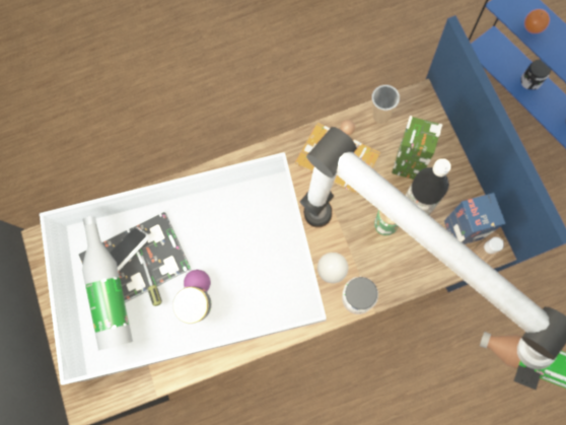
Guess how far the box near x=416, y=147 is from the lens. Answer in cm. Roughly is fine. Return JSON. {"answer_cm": 112}
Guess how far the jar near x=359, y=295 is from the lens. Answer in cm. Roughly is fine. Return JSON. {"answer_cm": 111}
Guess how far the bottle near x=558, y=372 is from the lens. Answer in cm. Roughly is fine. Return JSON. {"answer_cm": 92}
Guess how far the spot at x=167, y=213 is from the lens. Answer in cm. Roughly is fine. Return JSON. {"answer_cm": 134}
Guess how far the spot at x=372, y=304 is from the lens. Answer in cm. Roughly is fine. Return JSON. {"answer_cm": 110}
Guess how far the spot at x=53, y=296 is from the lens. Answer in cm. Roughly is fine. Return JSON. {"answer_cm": 119}
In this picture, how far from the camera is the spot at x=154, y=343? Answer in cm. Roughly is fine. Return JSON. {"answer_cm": 126}
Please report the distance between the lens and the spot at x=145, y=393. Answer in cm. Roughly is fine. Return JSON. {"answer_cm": 124}
